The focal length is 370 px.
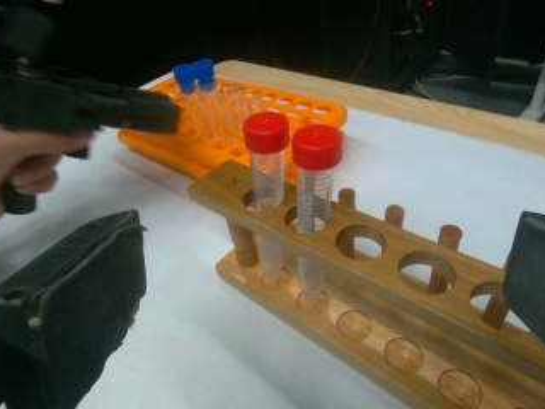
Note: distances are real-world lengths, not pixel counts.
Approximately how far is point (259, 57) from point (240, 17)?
17.2 centimetres

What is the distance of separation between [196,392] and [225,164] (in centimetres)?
13.4

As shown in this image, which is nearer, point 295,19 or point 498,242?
point 498,242

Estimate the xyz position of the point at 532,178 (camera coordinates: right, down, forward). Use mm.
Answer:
(221, -22, 304)

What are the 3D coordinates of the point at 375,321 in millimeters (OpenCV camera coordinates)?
(60, 67, 212)

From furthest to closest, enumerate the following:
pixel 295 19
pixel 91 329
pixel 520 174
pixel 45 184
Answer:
1. pixel 295 19
2. pixel 520 174
3. pixel 45 184
4. pixel 91 329

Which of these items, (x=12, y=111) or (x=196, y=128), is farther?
(x=196, y=128)

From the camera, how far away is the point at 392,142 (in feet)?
1.23

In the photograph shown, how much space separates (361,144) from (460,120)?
0.14 m

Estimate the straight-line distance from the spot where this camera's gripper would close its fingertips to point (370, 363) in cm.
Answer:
11.9

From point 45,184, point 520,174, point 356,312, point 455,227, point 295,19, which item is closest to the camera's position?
point 455,227

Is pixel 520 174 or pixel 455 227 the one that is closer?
pixel 455 227

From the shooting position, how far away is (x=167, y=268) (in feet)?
0.94

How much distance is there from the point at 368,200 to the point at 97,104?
21.7 centimetres

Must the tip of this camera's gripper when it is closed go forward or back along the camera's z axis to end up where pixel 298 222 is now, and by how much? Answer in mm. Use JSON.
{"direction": "forward", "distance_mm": 68}

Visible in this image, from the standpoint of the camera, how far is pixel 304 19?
60.64 inches

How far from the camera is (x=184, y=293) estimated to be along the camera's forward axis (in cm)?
26.6

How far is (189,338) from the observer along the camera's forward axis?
0.784 ft

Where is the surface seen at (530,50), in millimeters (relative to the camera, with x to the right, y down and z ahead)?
(1286, -769, 1783)

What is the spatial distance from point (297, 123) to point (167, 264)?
0.16 m

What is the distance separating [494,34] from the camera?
54.00 inches

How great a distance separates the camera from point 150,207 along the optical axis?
1.147ft

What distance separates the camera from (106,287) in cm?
7.2

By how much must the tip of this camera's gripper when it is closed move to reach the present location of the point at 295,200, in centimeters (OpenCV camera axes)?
(-0.1, -0.9, 8.2)

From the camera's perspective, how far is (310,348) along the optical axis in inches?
8.72

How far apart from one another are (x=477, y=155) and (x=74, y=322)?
1.185 feet

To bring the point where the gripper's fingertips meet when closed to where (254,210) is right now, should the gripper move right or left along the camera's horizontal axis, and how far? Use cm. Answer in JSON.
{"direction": "left", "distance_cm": 2.2}
